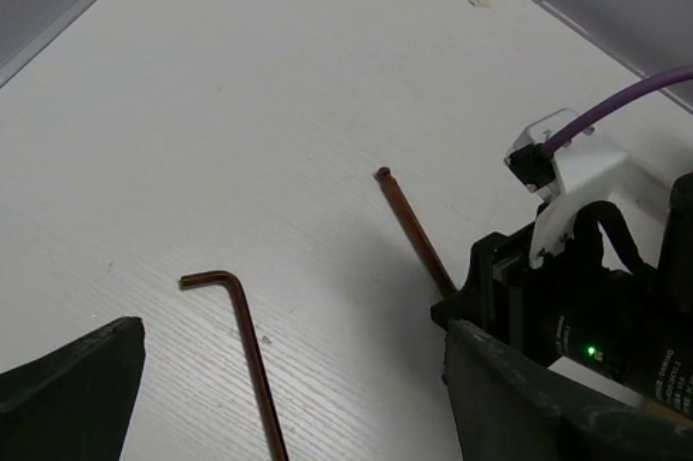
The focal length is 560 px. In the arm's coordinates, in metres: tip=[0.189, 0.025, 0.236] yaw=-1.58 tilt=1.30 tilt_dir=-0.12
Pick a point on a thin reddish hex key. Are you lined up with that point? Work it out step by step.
Thin reddish hex key: pixel (226, 278)
Going straight down, the gripper lands at: (181, 426)
Gap right in the picture ~ 0.021 m
Gap up in the picture ~ 0.099 m
Picture right, in the arm's axes = (cos(yaw), sin(yaw)) = (cos(-1.58), sin(-1.58)) = (-0.009, -1.000)
Picture up, in the arm's axes = (-sin(yaw), cos(yaw)) = (1.000, -0.009)
Move = gap right * picture right + gap up * picture up = 0.021 * (-0.009, -1.000) + 0.099 * (1.000, -0.009) = (0.099, -0.022) m
New position = tip + move = (0.189, 0.025) + (0.099, -0.022) = (0.288, 0.003) m
Distance to move = sqrt(0.099**2 + (-0.022)**2) = 0.101 m
Lined up (within 0.02 m)? 0.101 >= 0.02, so no
